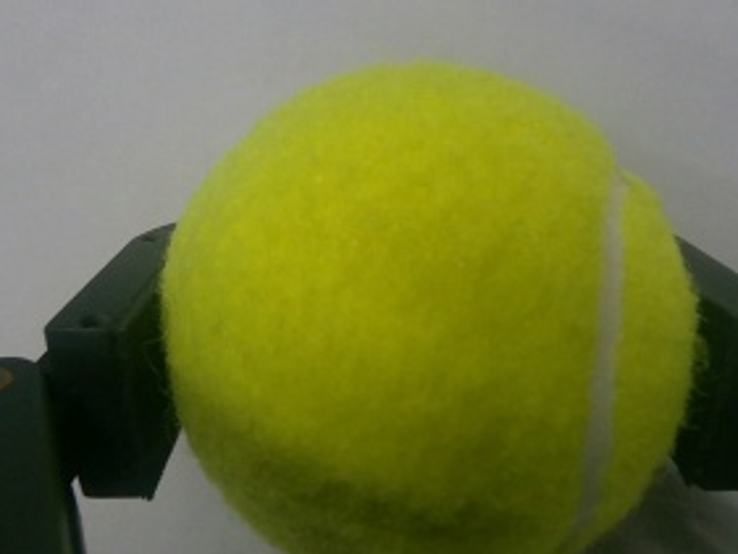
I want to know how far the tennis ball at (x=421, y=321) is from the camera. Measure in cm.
5.8 cm
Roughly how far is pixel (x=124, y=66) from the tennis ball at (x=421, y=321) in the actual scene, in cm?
12.9 cm
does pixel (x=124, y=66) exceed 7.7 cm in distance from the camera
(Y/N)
Y
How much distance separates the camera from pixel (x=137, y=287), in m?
0.080 m
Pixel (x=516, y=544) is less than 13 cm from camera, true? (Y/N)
Y
